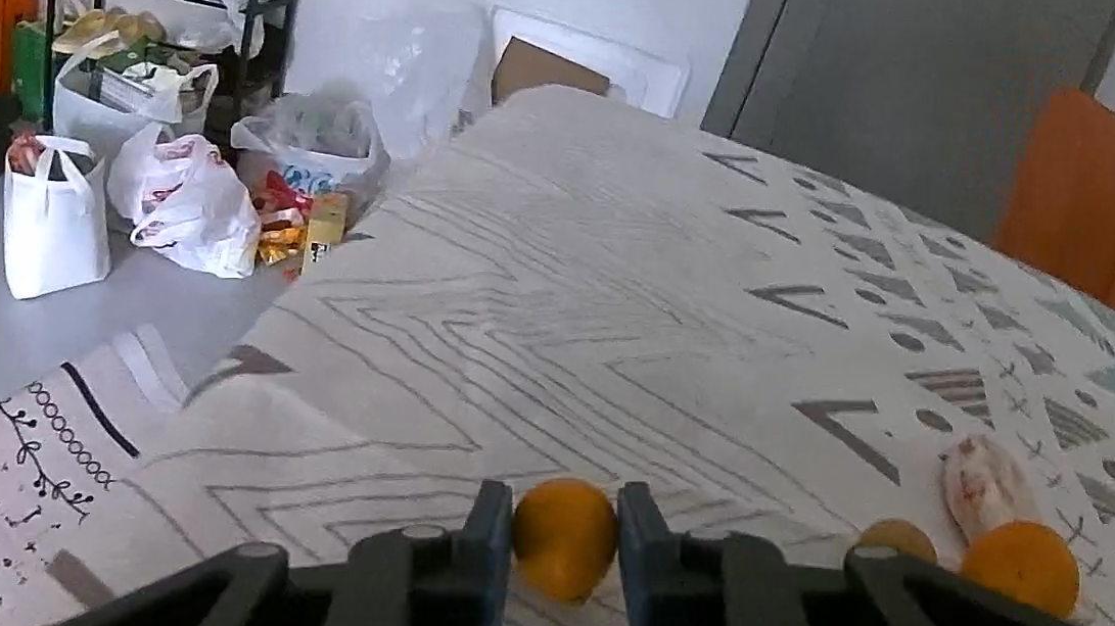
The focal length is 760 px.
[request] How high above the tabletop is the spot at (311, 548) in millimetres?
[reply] 0
